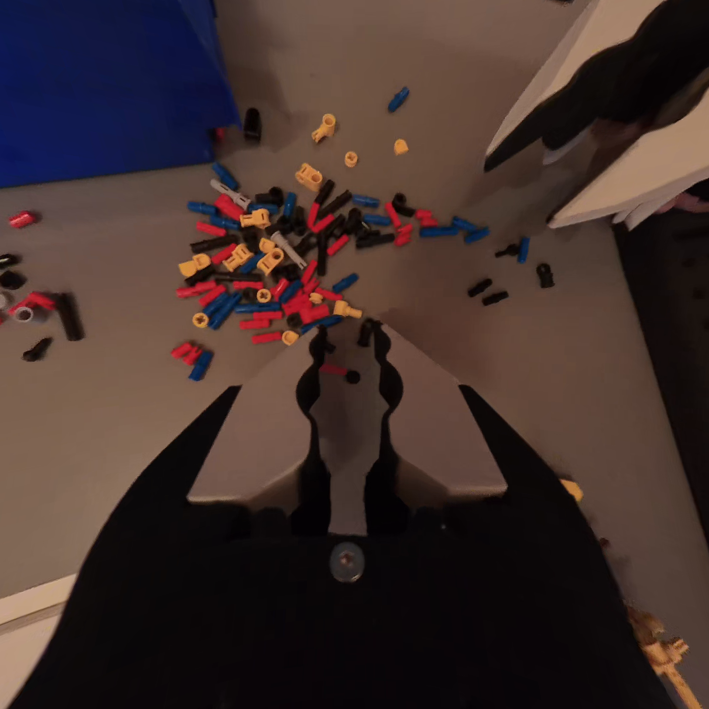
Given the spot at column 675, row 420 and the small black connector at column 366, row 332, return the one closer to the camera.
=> the small black connector at column 366, row 332
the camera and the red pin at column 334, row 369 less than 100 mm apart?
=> no
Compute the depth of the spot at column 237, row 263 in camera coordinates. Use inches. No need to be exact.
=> 6 in
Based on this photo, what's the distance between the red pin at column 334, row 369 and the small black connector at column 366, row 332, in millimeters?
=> 28 mm
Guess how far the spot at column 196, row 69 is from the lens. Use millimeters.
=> 108 mm
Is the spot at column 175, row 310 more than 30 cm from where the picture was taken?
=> no
